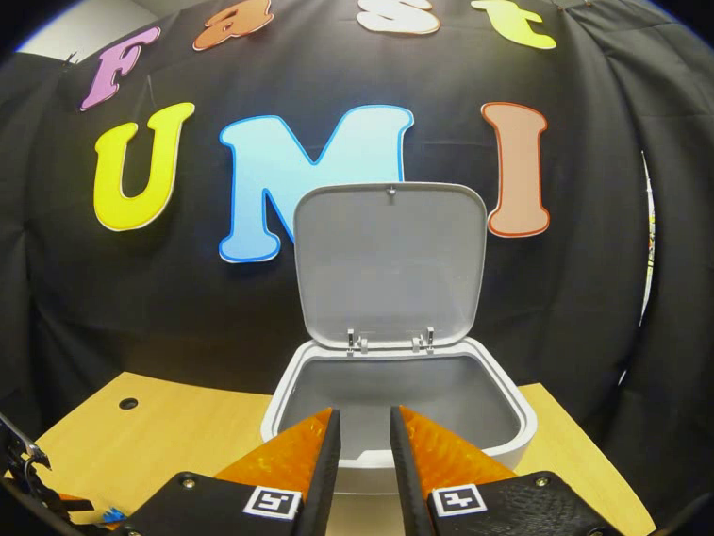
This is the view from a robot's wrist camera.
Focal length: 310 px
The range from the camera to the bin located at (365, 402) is thirty-five centimetres.
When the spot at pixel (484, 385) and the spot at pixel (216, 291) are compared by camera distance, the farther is the spot at pixel (216, 291).
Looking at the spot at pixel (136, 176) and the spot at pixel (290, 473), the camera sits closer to the spot at pixel (290, 473).
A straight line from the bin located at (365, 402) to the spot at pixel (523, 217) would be forty-six centimetres long.
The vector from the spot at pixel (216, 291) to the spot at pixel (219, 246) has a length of ten centimetres.
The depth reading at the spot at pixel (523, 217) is fifty centimetres.
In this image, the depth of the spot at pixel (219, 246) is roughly fifty-one centimetres.
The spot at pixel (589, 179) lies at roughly forty-seven centimetres from the camera.
